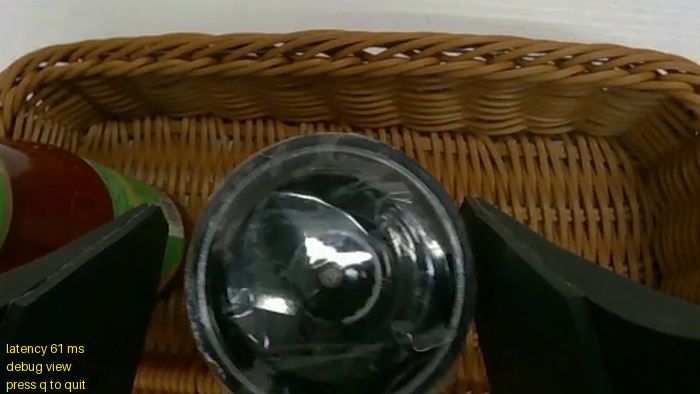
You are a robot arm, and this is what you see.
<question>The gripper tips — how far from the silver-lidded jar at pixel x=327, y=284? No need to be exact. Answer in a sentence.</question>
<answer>The gap is 3 cm.</answer>
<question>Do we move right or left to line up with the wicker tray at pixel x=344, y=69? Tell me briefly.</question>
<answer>The wicker tray at pixel x=344, y=69? right.</answer>
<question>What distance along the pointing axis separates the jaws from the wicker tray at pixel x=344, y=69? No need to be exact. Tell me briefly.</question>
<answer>8 cm ahead.</answer>
